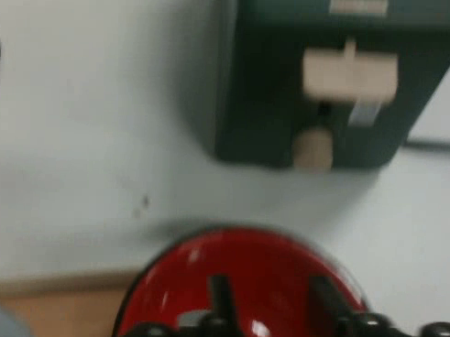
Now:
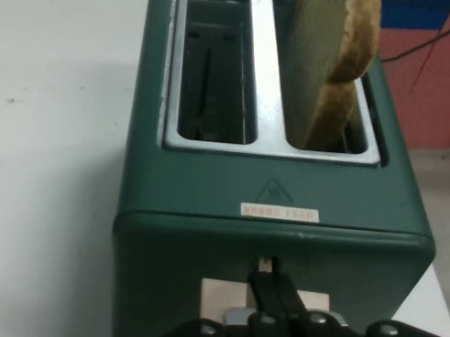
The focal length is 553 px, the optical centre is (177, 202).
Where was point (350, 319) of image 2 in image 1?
[406, 91]
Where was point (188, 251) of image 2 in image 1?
[290, 40]
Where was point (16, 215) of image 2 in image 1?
[122, 48]
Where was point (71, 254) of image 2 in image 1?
[172, 76]
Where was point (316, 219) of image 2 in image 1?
[385, 8]
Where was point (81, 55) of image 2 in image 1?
out of view
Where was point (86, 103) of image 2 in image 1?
out of view
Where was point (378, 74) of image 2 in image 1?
out of view
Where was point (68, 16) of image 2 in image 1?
out of view
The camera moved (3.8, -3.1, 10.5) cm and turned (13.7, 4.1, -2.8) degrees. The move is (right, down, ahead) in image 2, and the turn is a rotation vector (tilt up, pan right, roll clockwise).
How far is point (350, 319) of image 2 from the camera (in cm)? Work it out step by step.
Same point in image 1: (406, 91)
Lens distortion: small
Corrected for the turn = (406, 91) rotated by (-13.7, -4.1, 2.8) degrees = (359, 236)
Shift in y = 236 - 319 = -83 px
Pixels from centre = 236 - 202 = 34 px
Depth = (focal length × move down - pixels from centre × move ahead) / shift = (553 × (-3.1) - 34 × 10.5) / (-83) = (-1714.3 - 357) / (-83) = -2071.3 / (-83) = 25.0 cm
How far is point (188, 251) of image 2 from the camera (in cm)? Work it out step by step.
Same point in image 1: (290, 40)
Lens distortion: small
Corrected for the turn = (290, 40) rotated by (-13.7, -4.1, 2.8) degrees = (250, 182)
Shift in y = 182 - 251 = -69 px
Pixels from centre = 182 - 202 = -20 px
Depth = (focal length × move down - pixels from centre × move ahead) / shift = (553 × (-3.1) - (-20) × 10.5) / (-69) = (-1714.3 - (-210)) / (-69) = -1504.3 / (-69) = 21.8 cm
